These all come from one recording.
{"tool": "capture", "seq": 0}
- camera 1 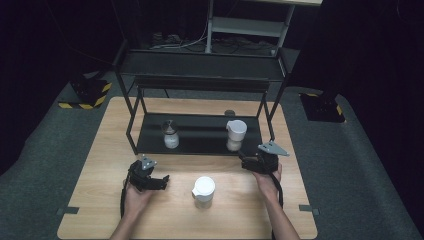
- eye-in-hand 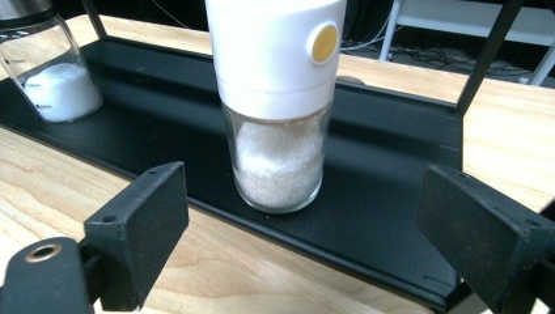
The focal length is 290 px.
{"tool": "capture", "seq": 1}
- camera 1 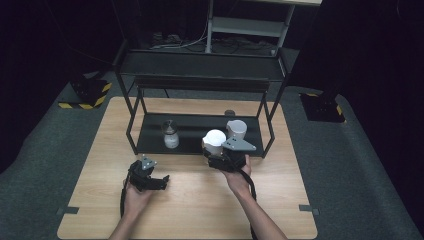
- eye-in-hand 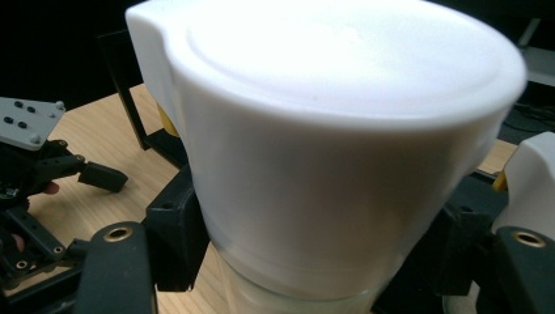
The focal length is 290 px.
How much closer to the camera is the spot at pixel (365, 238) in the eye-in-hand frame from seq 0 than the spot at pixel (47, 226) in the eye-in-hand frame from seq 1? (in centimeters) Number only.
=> 9.6
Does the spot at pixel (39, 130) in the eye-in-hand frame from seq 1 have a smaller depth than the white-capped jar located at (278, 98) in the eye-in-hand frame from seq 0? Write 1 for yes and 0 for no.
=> 0
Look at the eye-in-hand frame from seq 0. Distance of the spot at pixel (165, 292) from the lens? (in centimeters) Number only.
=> 15.7
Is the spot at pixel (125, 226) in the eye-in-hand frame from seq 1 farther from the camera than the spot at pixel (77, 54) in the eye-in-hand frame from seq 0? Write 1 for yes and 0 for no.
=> 0
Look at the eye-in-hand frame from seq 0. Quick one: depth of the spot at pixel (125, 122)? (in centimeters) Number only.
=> 26.3
